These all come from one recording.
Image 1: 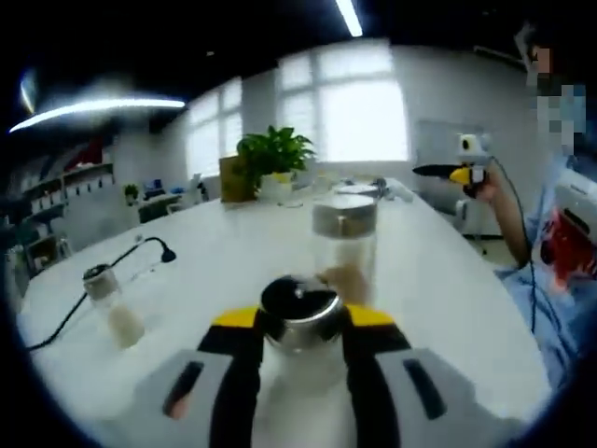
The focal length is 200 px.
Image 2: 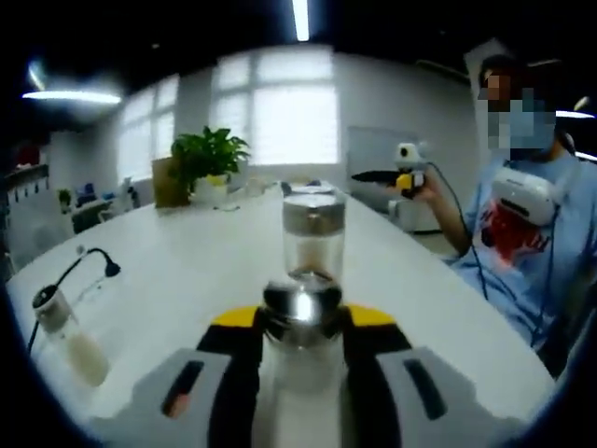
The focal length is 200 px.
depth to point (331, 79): 2.041 m
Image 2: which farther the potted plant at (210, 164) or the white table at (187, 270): the potted plant
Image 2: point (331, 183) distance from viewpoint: 2.386 m
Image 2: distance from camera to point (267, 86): 2.090 m
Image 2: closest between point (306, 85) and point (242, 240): point (242, 240)
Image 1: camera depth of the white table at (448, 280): 0.209 m
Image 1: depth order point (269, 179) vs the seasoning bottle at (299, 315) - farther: point (269, 179)
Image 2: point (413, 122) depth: 2.113 m
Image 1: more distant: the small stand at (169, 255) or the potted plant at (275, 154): the potted plant
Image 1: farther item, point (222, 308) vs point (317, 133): point (317, 133)
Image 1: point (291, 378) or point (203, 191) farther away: point (203, 191)
